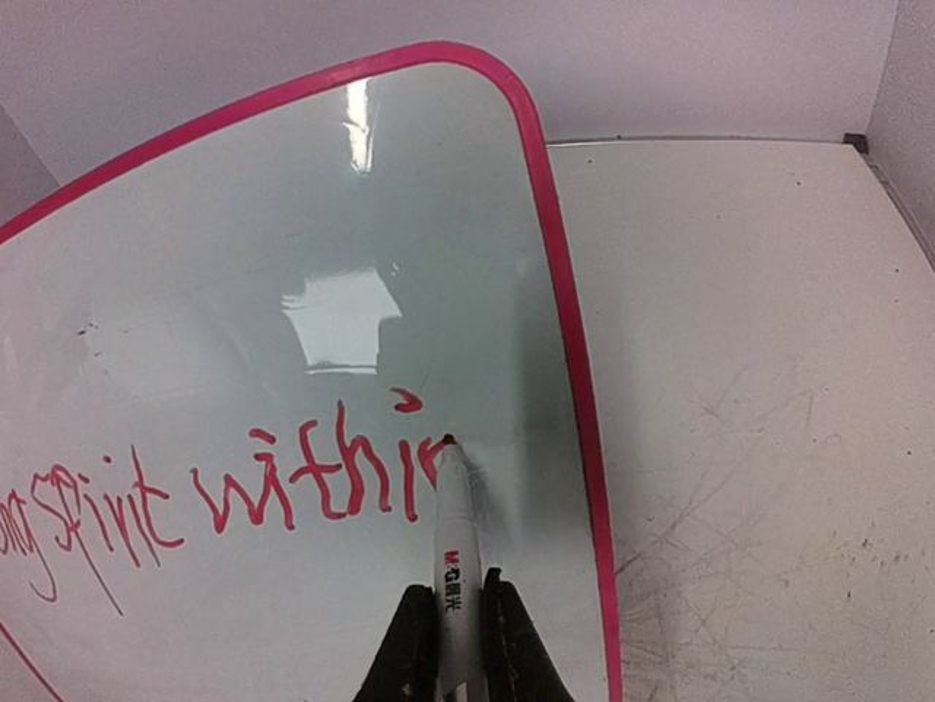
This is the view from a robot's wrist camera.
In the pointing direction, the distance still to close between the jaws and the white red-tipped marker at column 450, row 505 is 2.8 cm.
